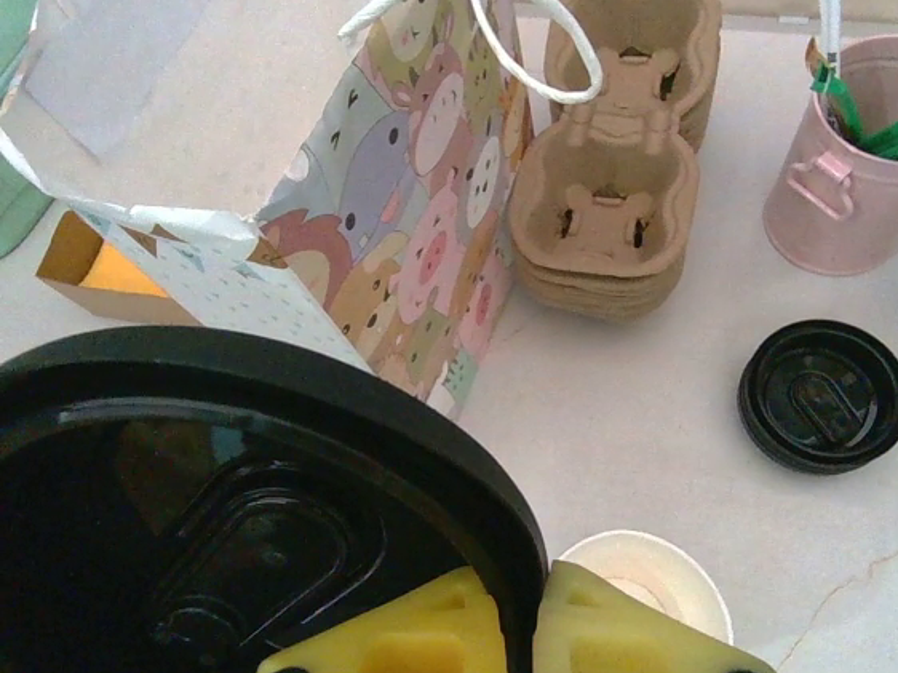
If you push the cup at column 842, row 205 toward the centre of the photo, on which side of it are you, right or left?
Right

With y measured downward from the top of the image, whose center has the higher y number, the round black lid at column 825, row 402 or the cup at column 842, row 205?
The round black lid

